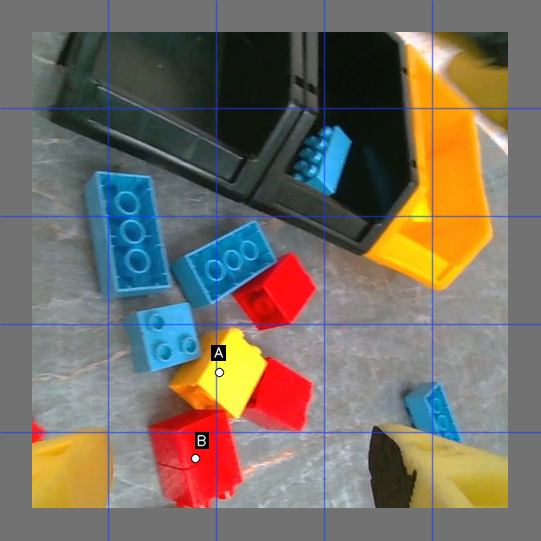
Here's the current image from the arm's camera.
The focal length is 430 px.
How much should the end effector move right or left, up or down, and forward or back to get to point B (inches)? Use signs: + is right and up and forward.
[-0.8, -3.6, 3.2]
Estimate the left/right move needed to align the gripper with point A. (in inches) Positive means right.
-0.4
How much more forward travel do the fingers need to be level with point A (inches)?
4.6
